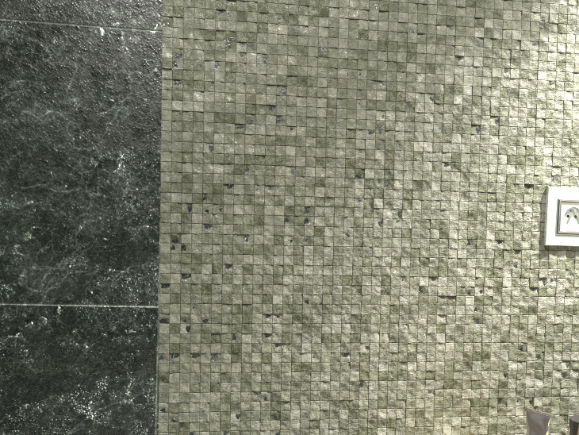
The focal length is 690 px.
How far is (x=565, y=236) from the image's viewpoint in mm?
1432

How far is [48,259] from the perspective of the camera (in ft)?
4.83

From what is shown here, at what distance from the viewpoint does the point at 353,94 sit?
144 centimetres

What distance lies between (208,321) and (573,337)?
79 cm

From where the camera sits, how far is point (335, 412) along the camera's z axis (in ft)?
4.82

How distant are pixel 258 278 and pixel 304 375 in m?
0.23

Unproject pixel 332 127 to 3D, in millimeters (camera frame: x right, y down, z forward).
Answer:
(91, -186, 1445)

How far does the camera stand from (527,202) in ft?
4.73

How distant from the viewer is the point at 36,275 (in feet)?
4.83

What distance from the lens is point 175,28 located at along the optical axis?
1.45 meters

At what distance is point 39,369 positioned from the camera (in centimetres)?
148

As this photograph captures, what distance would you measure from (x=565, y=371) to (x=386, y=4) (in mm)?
884

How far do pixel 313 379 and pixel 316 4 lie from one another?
78cm

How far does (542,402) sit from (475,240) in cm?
40

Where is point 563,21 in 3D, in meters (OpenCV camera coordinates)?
(0.59, -0.42, 1.42)

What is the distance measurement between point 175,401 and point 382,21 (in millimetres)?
889

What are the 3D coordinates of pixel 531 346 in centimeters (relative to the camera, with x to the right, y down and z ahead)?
(53, 28, 145)

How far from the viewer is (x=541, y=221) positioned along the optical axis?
4.73ft
